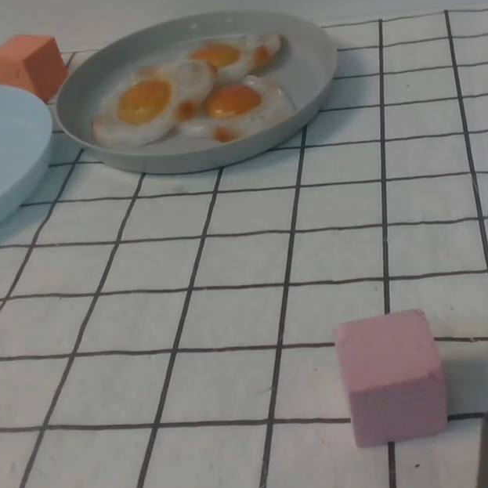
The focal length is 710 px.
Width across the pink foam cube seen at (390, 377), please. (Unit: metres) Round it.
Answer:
Best guess: 0.03 m.
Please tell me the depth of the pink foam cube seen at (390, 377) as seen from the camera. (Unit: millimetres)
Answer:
It's about 246 mm away.
